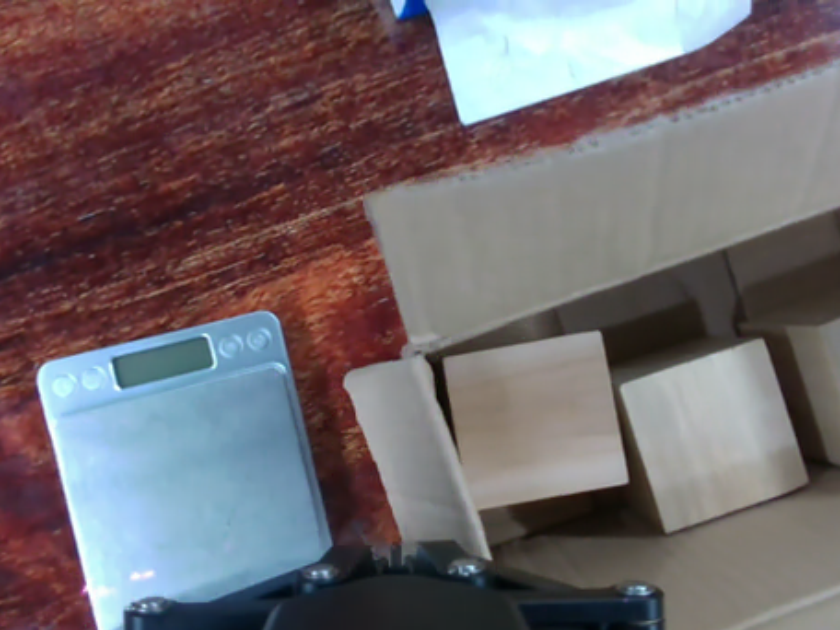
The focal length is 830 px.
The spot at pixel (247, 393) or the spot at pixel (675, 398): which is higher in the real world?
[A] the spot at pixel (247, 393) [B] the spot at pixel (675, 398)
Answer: [B] the spot at pixel (675, 398)
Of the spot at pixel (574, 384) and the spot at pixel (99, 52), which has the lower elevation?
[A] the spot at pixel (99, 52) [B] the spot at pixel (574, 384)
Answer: [A] the spot at pixel (99, 52)
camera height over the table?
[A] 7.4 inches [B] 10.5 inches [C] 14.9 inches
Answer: [C] 14.9 inches
